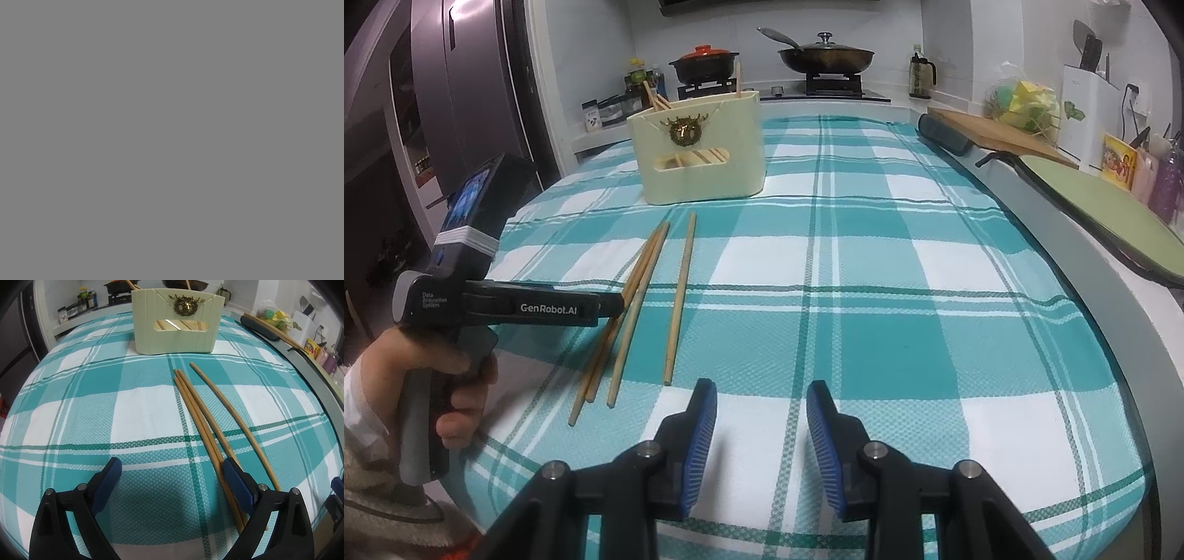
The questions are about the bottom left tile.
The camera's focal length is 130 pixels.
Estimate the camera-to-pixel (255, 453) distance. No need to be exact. Close to 12 cm.
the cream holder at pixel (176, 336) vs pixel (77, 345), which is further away Pixel (77, 345) is the more distant one.
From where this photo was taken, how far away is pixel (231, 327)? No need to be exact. That's 40 cm.
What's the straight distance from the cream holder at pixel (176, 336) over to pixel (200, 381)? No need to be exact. Straight line: 10 cm.
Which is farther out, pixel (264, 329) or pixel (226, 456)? That would be pixel (264, 329).
